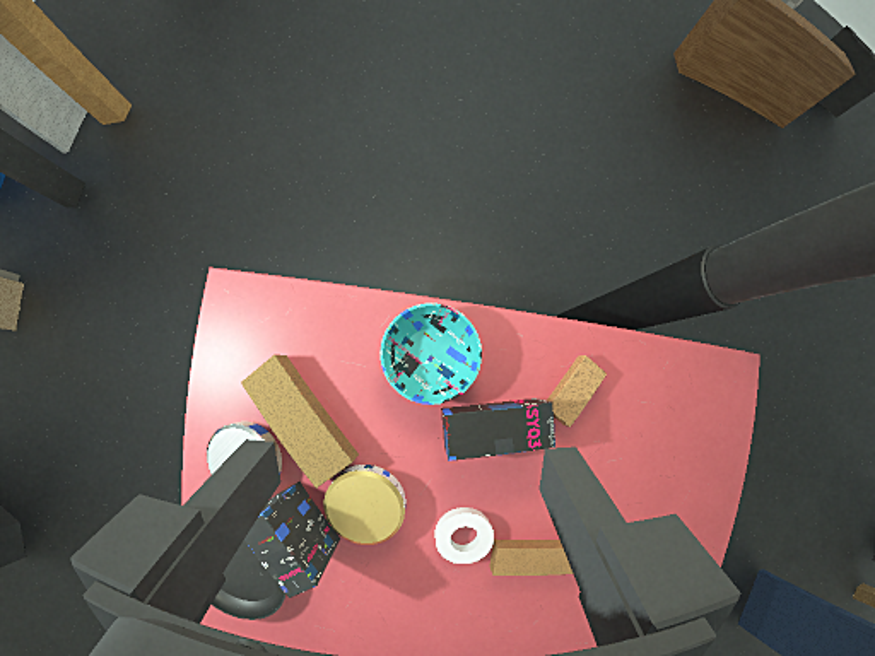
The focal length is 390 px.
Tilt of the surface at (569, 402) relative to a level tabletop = 0 deg
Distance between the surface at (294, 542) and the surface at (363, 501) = 8.5cm
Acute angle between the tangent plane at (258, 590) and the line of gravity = 89 deg
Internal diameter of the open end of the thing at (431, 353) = 9.4cm
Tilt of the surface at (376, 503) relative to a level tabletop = 0 deg
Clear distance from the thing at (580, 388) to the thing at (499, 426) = 0.7cm
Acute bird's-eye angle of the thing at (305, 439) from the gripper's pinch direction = 52 deg
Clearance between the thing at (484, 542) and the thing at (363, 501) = 3.9cm
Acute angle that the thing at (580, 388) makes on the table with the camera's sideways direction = 51 deg
